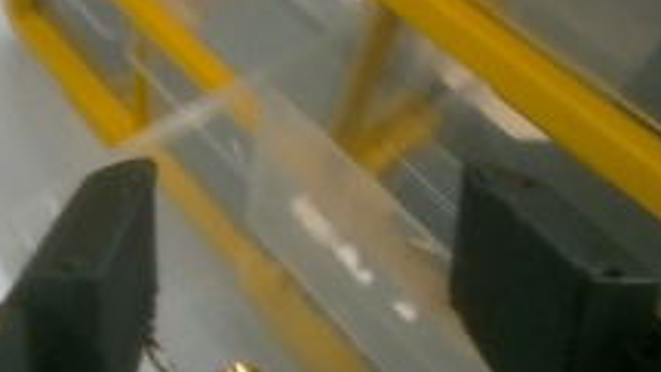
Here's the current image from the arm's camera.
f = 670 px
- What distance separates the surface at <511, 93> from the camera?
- 17.4 centimetres
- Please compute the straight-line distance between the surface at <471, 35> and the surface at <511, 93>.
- 1.8 centimetres
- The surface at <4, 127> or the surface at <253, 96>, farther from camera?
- the surface at <4, 127>
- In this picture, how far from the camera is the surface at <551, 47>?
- 17.0 centimetres
